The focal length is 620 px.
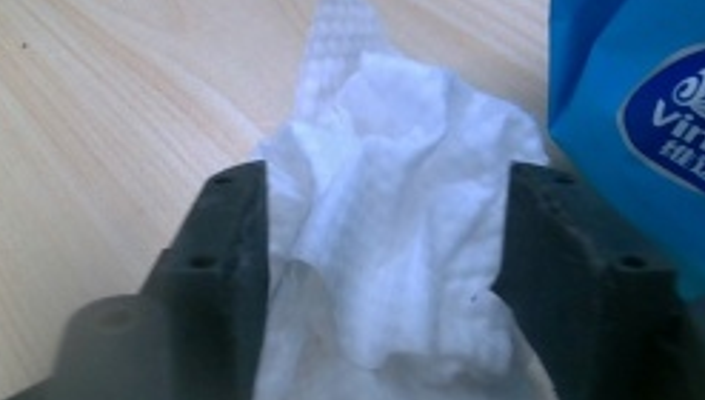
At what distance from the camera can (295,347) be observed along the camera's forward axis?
0.085 meters

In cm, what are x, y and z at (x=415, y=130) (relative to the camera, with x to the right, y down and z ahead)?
(0.9, -1.0, 9.1)

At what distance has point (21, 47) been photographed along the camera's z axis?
183 mm

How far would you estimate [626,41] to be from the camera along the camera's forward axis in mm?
113

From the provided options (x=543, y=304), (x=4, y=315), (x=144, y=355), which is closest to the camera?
(x=144, y=355)

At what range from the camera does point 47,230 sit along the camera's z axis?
0.480 feet

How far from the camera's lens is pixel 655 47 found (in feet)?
0.350

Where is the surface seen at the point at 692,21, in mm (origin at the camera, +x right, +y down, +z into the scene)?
(54, -28, 99)

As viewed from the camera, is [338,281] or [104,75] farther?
[104,75]

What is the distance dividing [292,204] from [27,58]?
0.133m

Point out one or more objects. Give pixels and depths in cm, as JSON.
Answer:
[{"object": "tissue", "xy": [401, 218], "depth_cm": 9.2}]

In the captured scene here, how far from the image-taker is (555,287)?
80 millimetres

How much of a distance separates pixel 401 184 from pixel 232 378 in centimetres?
3.6

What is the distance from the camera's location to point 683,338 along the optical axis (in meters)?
0.068

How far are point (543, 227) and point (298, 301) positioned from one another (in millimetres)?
34

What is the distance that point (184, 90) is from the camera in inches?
6.56

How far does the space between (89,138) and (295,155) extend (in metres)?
0.093

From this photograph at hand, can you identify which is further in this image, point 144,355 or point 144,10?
point 144,10
